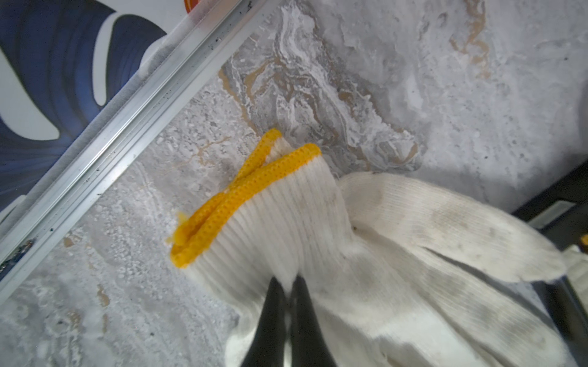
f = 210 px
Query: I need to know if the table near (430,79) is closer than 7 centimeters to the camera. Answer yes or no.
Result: no
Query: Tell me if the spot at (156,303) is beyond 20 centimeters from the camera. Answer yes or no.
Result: no
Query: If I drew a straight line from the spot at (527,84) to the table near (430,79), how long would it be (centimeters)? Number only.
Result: 5.4
